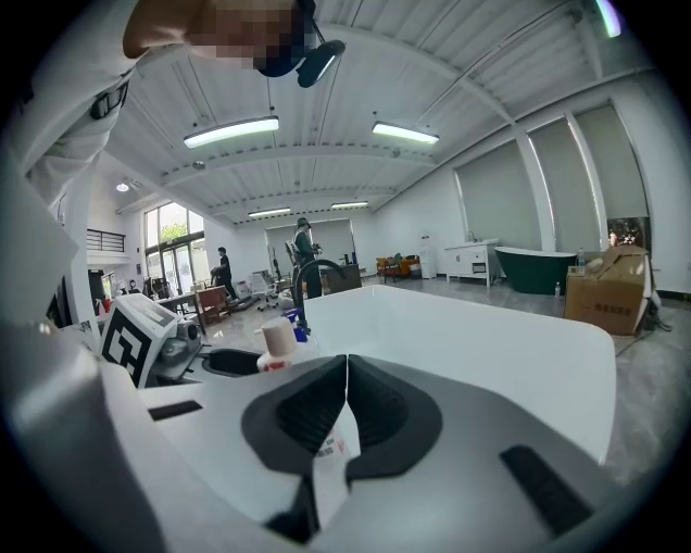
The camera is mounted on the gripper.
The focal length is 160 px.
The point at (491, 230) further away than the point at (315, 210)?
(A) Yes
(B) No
B
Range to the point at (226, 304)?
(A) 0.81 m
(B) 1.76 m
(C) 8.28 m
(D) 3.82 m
D
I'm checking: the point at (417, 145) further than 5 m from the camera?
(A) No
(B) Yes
A
